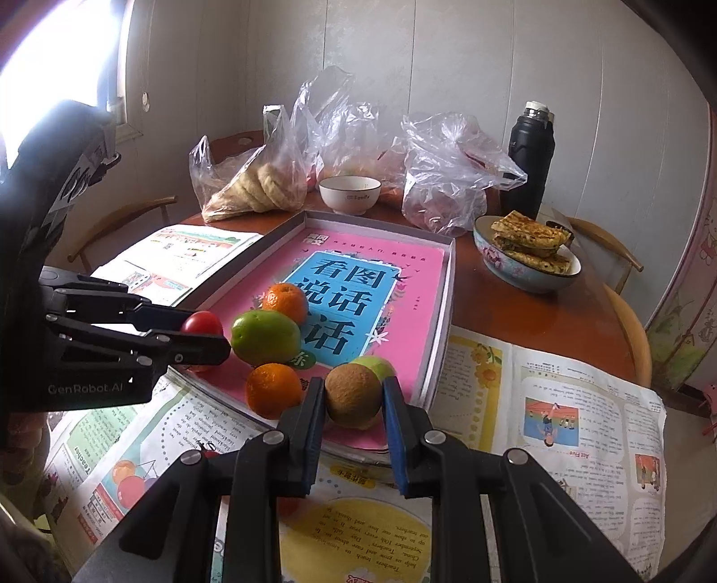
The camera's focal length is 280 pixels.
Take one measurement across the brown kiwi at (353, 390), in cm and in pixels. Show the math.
True span ≈ 2.8 cm
Opposite edges: (353, 363), (353, 428)
Apparent span = 428 - 363 = 65 px
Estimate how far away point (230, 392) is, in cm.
18.8
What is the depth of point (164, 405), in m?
0.178
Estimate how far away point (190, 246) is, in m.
0.392
